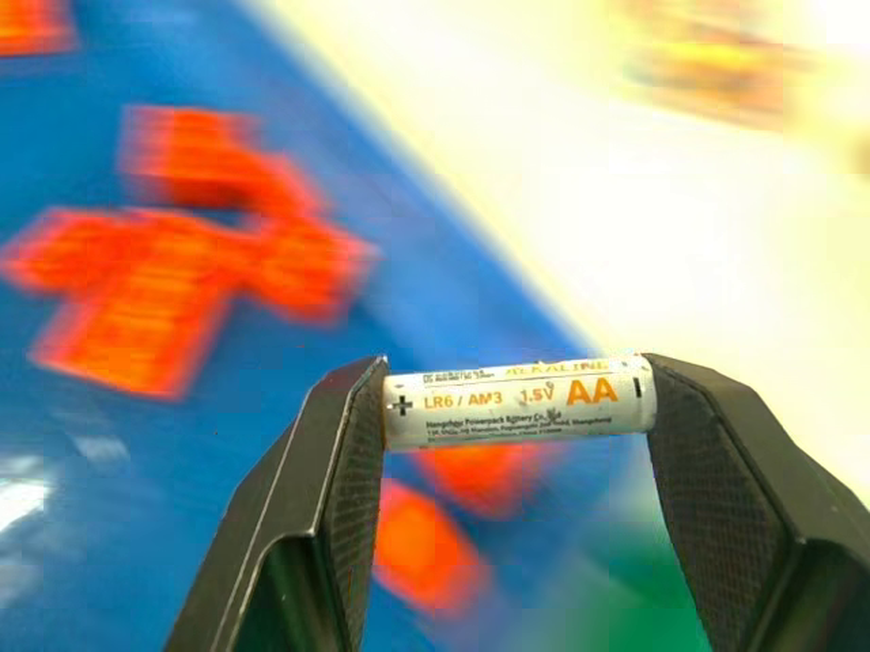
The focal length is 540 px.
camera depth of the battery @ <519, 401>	9.2 cm
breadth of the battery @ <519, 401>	1.3 cm
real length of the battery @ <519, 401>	4.6 cm
